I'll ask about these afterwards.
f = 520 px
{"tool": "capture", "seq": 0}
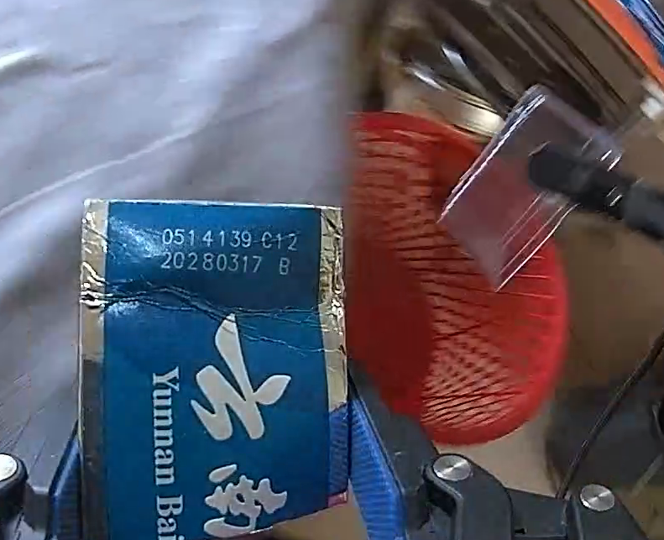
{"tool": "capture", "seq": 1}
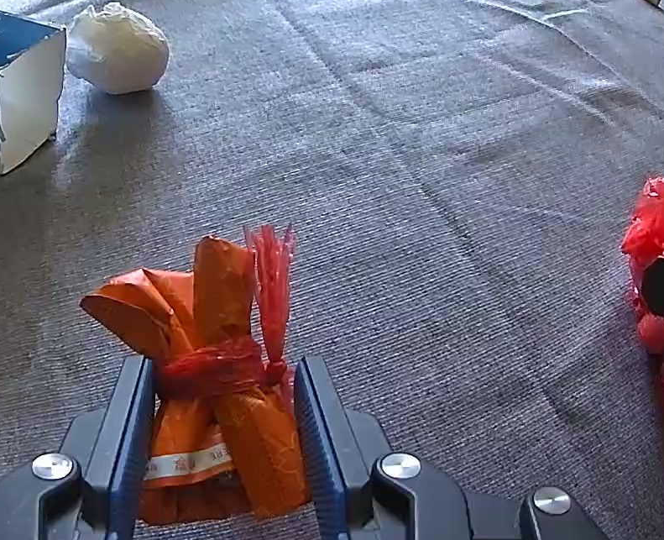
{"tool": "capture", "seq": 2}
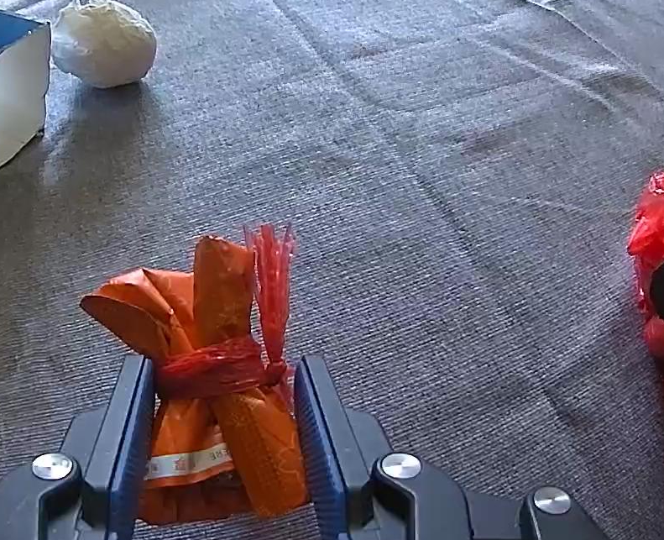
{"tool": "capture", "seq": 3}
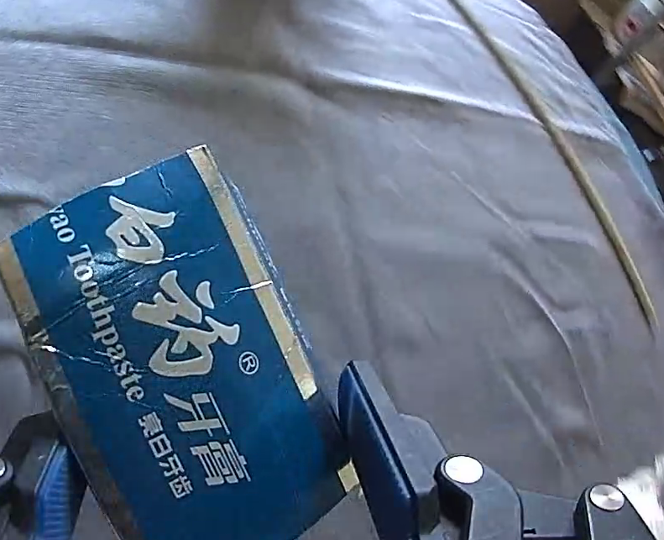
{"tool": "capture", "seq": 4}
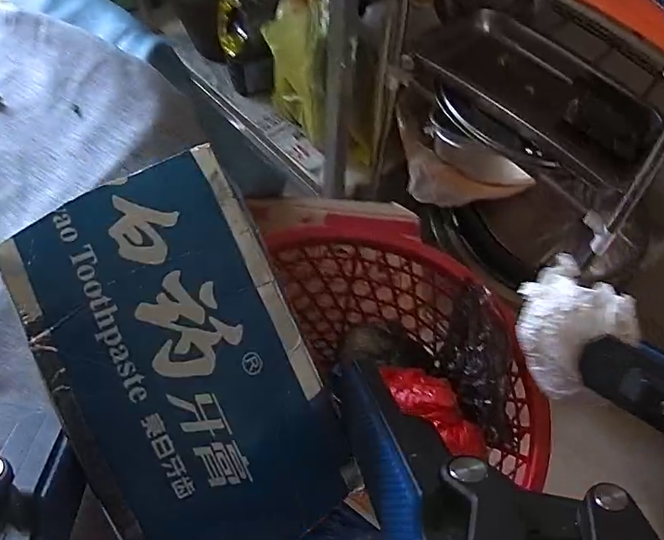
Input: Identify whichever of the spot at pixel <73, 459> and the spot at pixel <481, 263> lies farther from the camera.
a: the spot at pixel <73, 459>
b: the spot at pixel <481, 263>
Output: b
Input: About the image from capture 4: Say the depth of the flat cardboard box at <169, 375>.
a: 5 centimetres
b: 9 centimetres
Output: b
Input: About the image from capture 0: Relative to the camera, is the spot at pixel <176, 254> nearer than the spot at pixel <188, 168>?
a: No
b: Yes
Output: b
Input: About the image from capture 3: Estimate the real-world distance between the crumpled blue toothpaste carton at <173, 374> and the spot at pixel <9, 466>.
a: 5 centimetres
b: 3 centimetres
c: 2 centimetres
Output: b
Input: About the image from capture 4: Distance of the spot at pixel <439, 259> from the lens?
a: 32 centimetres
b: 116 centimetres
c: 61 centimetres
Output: a
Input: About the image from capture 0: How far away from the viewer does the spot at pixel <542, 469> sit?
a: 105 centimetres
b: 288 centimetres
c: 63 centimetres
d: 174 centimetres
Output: a
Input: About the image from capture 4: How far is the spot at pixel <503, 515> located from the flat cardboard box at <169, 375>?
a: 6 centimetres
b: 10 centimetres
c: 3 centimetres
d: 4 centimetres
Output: a
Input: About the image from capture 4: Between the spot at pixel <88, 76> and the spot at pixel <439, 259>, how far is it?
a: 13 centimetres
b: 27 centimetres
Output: b
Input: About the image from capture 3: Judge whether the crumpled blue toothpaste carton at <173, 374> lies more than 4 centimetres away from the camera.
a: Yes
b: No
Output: a
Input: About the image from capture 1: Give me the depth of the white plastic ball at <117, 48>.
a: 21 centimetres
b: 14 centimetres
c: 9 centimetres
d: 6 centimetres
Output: a
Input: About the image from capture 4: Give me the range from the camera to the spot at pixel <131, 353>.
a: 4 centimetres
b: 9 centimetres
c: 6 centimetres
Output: b
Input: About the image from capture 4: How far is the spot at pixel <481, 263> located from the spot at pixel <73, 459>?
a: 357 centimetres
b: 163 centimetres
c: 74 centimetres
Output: c
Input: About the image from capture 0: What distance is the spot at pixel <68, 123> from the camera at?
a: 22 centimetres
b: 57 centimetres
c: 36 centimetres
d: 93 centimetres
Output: a
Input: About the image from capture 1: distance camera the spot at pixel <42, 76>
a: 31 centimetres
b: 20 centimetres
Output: b
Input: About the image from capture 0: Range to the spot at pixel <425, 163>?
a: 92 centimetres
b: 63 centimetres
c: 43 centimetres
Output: c
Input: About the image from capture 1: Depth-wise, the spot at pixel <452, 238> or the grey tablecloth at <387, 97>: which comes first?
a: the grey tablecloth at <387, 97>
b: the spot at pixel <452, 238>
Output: b
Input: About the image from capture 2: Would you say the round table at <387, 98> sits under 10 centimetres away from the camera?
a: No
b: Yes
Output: a
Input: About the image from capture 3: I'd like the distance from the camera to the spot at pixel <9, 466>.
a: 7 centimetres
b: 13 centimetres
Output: a
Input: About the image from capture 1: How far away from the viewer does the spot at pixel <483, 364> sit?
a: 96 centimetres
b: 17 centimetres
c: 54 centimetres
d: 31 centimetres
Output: b
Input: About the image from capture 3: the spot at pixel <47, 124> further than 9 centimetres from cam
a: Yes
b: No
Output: a
